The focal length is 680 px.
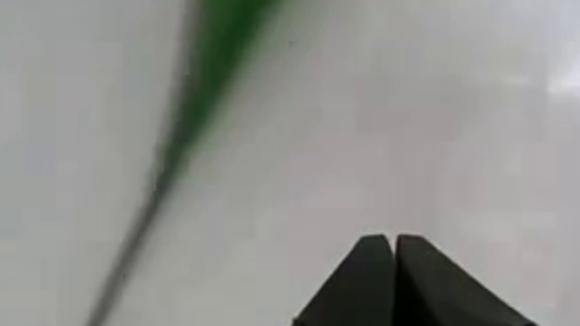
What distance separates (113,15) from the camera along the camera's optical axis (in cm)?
24.6

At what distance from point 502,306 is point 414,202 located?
0.167 metres

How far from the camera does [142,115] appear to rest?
9.99 inches

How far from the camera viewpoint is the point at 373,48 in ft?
0.765

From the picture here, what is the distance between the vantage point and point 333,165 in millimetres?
245

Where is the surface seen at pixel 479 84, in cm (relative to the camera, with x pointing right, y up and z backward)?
(6.6, 2.7, -23.0)

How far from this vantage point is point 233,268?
26.2 cm

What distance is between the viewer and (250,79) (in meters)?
0.243

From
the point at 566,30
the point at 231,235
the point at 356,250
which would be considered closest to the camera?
the point at 356,250

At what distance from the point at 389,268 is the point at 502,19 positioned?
0.522ft

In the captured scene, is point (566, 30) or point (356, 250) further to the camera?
point (566, 30)

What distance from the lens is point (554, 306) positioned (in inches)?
9.56

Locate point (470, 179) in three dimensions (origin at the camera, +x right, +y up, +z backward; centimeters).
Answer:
(6.5, -0.6, -23.8)

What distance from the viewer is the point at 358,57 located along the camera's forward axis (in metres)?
0.235

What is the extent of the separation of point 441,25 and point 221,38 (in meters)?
0.077

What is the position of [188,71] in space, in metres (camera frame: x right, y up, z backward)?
(-0.036, 0.033, -0.246)

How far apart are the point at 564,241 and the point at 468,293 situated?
0.175 metres

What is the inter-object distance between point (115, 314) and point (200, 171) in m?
0.071

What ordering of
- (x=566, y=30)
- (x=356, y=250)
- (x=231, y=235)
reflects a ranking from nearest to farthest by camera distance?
1. (x=356, y=250)
2. (x=566, y=30)
3. (x=231, y=235)

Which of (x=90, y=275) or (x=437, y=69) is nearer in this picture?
(x=437, y=69)

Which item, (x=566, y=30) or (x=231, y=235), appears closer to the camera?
(x=566, y=30)

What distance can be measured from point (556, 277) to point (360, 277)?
7.07 inches

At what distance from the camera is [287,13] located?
236 mm
